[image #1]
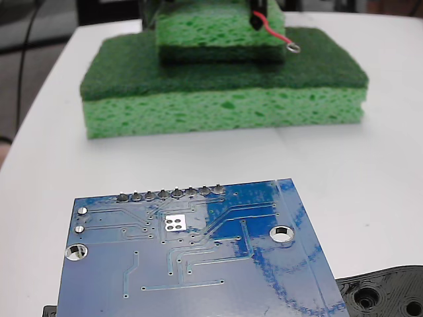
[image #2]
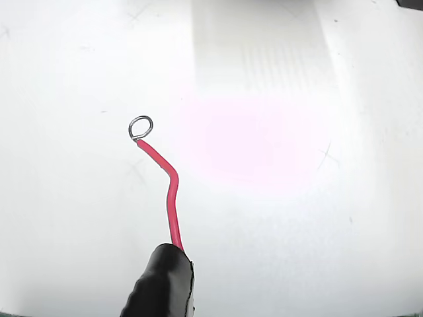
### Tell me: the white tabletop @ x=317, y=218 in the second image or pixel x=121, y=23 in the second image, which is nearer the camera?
The white tabletop @ x=317, y=218 in the second image.

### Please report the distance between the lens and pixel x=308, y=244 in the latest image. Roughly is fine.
About 24 centimetres.

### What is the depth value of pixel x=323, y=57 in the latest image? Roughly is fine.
About 30 centimetres.

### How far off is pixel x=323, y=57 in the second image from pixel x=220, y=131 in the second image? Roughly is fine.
About 9 centimetres.

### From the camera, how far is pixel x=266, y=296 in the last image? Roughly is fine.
About 23 centimetres.

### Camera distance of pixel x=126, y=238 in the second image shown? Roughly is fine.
About 24 centimetres.

